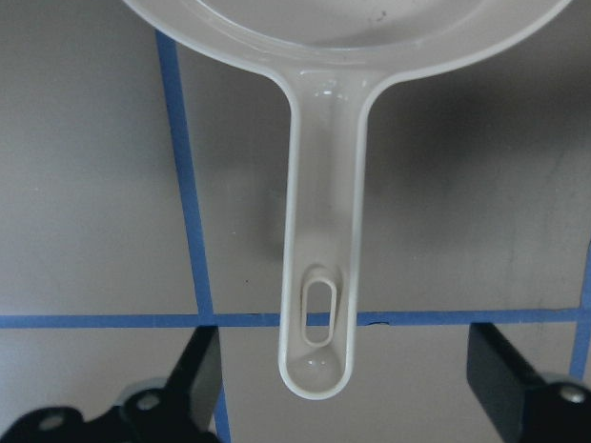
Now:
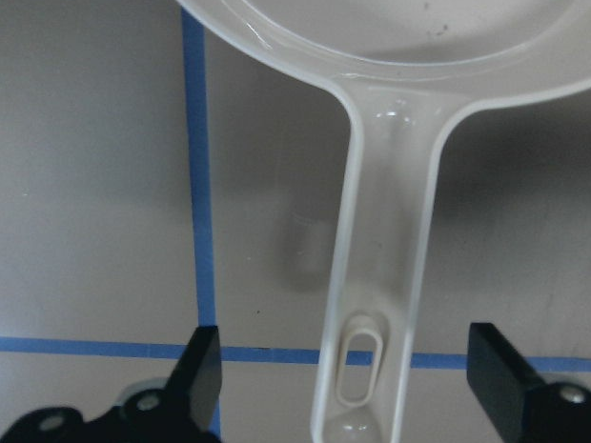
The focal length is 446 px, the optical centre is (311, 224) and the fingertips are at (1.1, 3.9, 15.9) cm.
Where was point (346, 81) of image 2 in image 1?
[283, 67]
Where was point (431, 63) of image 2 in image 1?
[373, 46]
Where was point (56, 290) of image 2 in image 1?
[71, 271]
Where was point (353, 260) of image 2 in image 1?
[304, 222]
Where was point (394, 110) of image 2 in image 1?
[329, 90]
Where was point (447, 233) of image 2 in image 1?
[409, 200]
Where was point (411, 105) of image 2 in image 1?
[341, 83]
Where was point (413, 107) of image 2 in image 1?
[343, 85]
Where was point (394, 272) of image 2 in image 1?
[341, 228]
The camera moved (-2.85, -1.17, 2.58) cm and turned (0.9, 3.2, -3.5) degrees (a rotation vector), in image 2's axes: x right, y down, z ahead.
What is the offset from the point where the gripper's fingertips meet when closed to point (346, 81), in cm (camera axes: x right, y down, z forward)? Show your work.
Match in image 1: (283, 67)
Lens distortion: small
Corrected for the turn = (283, 67) rotated by (-0.9, -3.2, 3.5) degrees = (268, 72)
Shift in x = 268 − 346 = -78 px
Pixels from centre = 268 − 311 = -43 px
Depth = (focal length × move right − pixels from centre × move ahead) / shift = (446 × (-2.85) − (-43) × 2.58) / (-78) = (-1271.1 − (-110.94)) / (-78) = -1160.16 / (-78) = 14.9 cm
Right of the camera = (x − centre x) × depth / focal length = (346 − 311) × 14.9 / 446 = 1.2 cm
Down from the camera = (y − centre y) × depth / focal length = (81 − 224) × 14.9 / 446 = -4.8 cm
Offset = (right, down, depth) − fingertips = (1.2, -4.8, 14.9) − (1.1, 3.9, 15.9) = (0.1, -8.7, -1.0) cm
If I closed now, would that point be between the fingertips? no
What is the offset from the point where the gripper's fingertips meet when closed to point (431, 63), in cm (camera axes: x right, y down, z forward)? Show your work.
Match in image 1: (373, 46)
Lens distortion: small
Corrected for the turn = (373, 46) rotated by (-0.9, -3.2, 3.5) degrees = (358, 59)
Shift in x = 358 − 431 = -73 px
Pixels from centre = 358 − 311 = 47 px
Depth = (focal length × move right − pixels from centre × move ahead) / shift = (446 × (-2.85) − 47 × 2.58) / (-73) = (-1271.1 − 121.26) / (-73) = -1392.36 / (-73) = 19.1 cm
Right of the camera = (x − centre x) × depth / focal length = (431 − 311) × 19.1 / 446 = 5.1 cm
Down from the camera = (y − centre y) × depth / focal length = (63 − 224) × 19.1 / 446 = -6.9 cm
Offset = (right, down, depth) − fingertips = (5.1, -6.9, 19.1) − (1.1, 3.9, 15.9) = (4.0, -10.8, 3.2) cm
If I closed now, would that point be between the fingertips? no
